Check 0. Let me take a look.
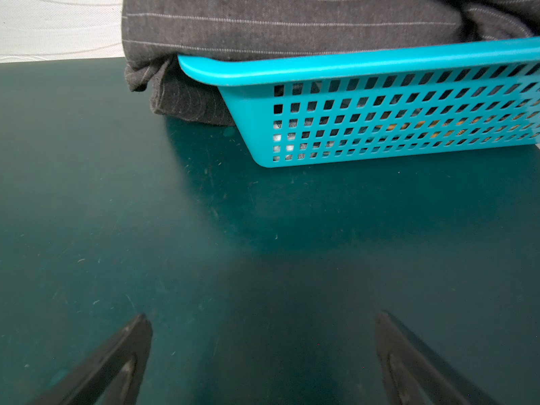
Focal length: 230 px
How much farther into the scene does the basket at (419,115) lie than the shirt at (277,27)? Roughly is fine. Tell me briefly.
Something like 47 mm.
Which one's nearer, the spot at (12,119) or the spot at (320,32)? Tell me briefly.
The spot at (320,32).
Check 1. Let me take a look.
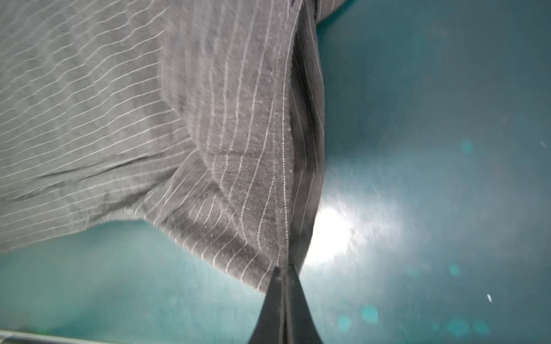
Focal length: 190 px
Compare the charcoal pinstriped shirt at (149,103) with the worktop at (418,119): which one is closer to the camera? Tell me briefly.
I'd say the worktop.
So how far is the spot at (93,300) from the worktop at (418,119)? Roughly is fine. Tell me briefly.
484 mm or so.
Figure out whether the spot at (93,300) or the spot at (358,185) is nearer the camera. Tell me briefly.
The spot at (358,185) is closest.
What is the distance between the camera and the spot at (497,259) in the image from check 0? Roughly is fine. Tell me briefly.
Approximately 175 mm.
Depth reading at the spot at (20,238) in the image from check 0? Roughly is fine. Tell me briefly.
Close to 173 mm.
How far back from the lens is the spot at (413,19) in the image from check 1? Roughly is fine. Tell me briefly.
155 mm.
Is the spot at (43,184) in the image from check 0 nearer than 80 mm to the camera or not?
nope
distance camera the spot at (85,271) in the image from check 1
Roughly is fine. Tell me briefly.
Looks like 292 mm.
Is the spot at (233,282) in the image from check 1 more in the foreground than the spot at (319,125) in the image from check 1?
nope
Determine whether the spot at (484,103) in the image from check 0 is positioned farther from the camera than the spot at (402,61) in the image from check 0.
yep
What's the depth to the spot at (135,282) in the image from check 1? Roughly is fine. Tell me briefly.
It's roughly 271 mm from the lens.
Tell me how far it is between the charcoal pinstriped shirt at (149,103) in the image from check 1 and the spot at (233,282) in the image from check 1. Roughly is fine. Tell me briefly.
209 mm
